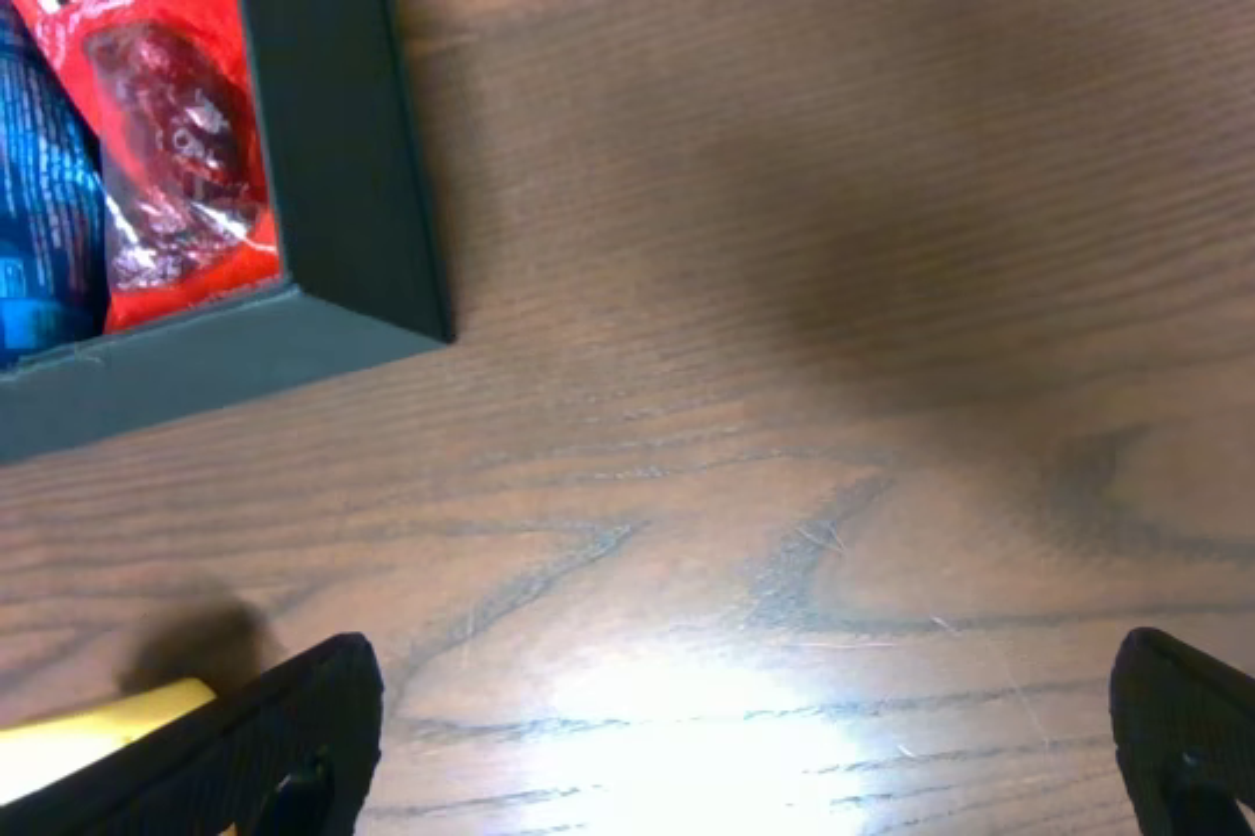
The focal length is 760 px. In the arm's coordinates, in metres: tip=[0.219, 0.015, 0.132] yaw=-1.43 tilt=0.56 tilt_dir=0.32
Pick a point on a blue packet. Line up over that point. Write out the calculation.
Blue packet: at (54, 291)
Going straight down, the gripper lands at: (789, 582)
Error right in the picture ≈ -0.239 m
Error up in the picture ≈ 0.091 m
Picture right, in the arm's axes = (cos(yaw), sin(yaw)) = (cos(-1.43), sin(-1.43)) = (0.140, -0.990)
Picture up, in the arm's axes = (-sin(yaw), cos(yaw)) = (0.990, 0.140)
Move = error right × picture right + error up × picture up = -0.239 × (0.140, -0.990) + 0.091 × (0.990, 0.140) = (0.057, 0.249) m
Target = tip + move = (0.219, 0.015) + (0.057, 0.249) = (0.276, 0.264) m
Length of the move = √(0.057² + 0.249²) = 0.255 m
Lined up before moving (within 0.02 m)? 0.255 ≥ 0.02, so no
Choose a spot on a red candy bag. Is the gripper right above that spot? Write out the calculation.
Red candy bag: at (147, 56)
Going straight down, the gripper lands at: (789, 582)
Error right in the picture ≈ -0.193 m
Error up in the picture ≈ 0.158 m
Picture right, in the arm's axes = (cos(yaw), sin(yaw)) = (cos(-1.43), sin(-1.43)) = (0.140, -0.990)
Picture up, in the arm's axes = (-sin(yaw), cos(yaw)) = (0.990, 0.140)
Move = error right × picture right + error up × picture up = -0.193 × (0.140, -0.990) + 0.158 × (0.990, 0.140) = (0.129, 0.213) m
Target = tip + move = (0.219, 0.015) + (0.129, 0.213) = (0.348, 0.228) m
Length of the move = √(0.129² + 0.213²) = 0.249 m
Lined up (within 0.02 m)? 0.249 ≥ 0.02, so no
